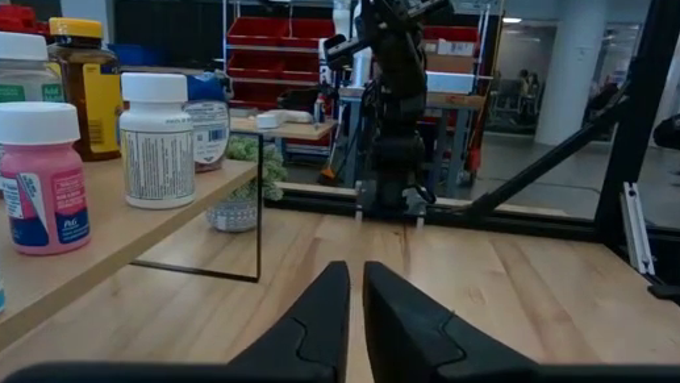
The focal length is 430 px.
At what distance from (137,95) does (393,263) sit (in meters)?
0.410

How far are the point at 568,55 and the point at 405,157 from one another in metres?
4.548

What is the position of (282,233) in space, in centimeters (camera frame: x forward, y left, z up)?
(66.6, 9.2, -6.7)

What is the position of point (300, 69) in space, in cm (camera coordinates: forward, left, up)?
(401.9, 37.5, 113.9)

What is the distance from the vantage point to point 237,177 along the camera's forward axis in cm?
41.5

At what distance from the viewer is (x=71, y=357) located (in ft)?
1.163

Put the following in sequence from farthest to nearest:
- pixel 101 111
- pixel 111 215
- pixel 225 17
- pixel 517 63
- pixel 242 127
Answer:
pixel 517 63
pixel 225 17
pixel 242 127
pixel 101 111
pixel 111 215

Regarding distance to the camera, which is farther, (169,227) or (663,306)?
(663,306)

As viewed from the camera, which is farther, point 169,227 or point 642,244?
point 642,244

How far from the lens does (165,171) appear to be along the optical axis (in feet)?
0.988

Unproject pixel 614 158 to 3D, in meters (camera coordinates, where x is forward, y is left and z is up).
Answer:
(0.694, -0.436, 0.052)

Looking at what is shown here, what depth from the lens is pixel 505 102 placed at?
4.644 meters

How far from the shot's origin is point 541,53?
4.530 metres

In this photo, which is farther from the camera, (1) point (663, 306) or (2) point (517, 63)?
(2) point (517, 63)

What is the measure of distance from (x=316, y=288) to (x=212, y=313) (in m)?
0.392

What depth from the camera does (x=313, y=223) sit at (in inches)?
28.46

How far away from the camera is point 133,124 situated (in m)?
0.284

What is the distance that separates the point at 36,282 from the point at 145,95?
0.141 metres

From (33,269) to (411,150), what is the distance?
23.54 inches

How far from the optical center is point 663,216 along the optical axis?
3.480 meters

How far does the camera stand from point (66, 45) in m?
0.404

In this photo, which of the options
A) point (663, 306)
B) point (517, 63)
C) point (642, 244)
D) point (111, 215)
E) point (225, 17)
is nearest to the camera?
point (111, 215)

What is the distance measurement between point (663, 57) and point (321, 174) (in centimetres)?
330.3
